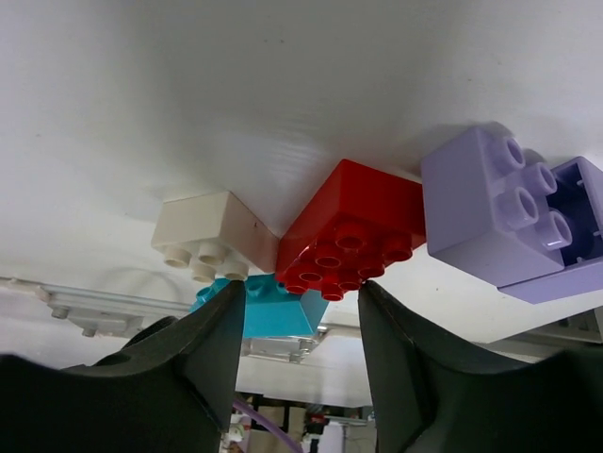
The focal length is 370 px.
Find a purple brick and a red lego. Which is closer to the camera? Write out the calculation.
Purple brick: pixel (493, 226), depth ~ 8.2 cm
Red lego: pixel (361, 224), depth ~ 10.6 cm
Depths: 8.2 < 10.6
Answer: purple brick
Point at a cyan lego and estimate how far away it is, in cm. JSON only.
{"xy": [275, 311], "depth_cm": 15.9}
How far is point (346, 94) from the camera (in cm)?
9.1
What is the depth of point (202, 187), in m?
0.13
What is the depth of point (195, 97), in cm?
9.6
